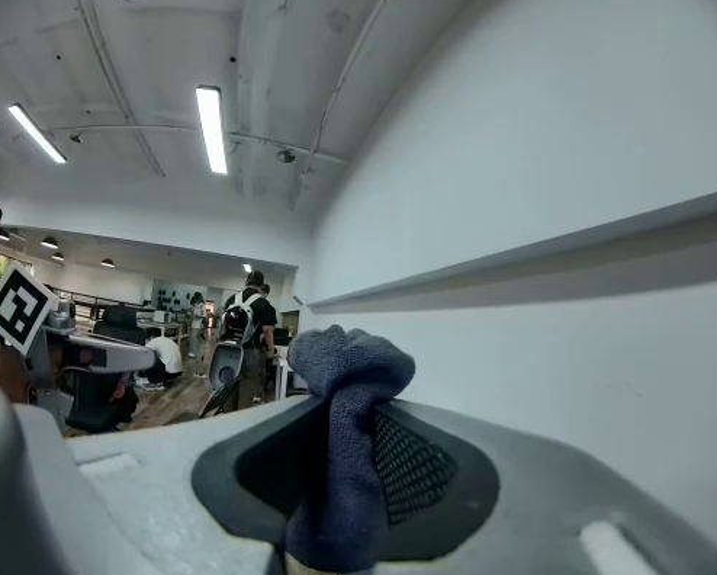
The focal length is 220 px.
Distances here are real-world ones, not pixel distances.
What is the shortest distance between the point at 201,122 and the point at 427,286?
242.2 centimetres

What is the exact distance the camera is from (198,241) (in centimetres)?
288.5

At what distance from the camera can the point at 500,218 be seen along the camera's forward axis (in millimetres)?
638

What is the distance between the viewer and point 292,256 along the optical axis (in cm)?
344.0

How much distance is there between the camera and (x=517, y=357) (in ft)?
2.173

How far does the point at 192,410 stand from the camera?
191.8 cm

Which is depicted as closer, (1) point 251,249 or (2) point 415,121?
(2) point 415,121

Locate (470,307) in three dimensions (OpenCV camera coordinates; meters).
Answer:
(0.484, 0.083, 0.886)

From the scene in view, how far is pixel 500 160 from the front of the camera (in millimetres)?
638

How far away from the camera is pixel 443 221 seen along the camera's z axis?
89.6 cm

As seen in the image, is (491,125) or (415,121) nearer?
(491,125)

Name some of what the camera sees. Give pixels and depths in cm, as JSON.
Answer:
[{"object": "dark blue cloth", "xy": [344, 423], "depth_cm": 9.0}]

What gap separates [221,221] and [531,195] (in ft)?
12.257

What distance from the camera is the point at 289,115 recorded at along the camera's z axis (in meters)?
1.863

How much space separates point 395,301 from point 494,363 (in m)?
0.769

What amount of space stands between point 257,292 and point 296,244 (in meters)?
1.548

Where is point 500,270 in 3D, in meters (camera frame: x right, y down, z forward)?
(0.550, -0.066, 0.772)

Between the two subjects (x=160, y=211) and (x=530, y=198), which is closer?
(x=530, y=198)
